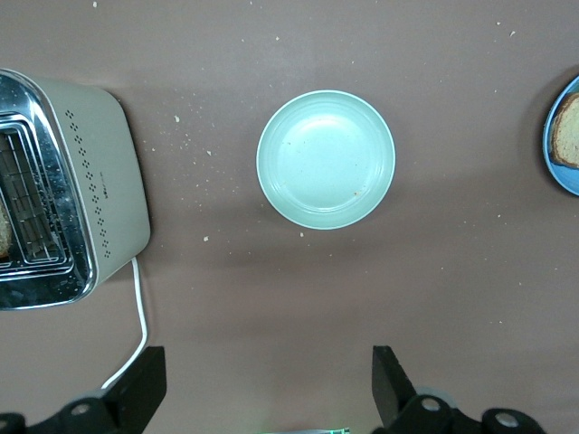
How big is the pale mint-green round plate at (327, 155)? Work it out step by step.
Actual size ≈ 19.9 cm
Edge pixels: (325, 90), (325, 229)
Apparent size = 229 - 90 = 139 px
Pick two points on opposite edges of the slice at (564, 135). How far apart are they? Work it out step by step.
Actual size ≈ 9.2 cm
Edge pixels: (564, 99), (564, 165)
Apparent size = 165 - 99 = 66 px
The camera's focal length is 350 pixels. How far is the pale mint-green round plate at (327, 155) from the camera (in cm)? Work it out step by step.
Depth = focal length · actual size / apparent size = 350 · 19.9 / 139 = 50.1 cm
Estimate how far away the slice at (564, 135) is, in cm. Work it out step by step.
Depth = focal length · actual size / apparent size = 350 · 9.2 / 66 = 48.8 cm
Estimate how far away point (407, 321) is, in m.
0.60
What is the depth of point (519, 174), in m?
0.53
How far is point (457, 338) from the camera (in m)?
0.61
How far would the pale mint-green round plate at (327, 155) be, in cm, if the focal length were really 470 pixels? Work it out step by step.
Depth = focal length · actual size / apparent size = 470 · 19.9 / 139 = 67.3 cm
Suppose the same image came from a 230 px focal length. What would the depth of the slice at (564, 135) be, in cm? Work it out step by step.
Depth = focal length · actual size / apparent size = 230 · 9.2 / 66 = 32.1 cm
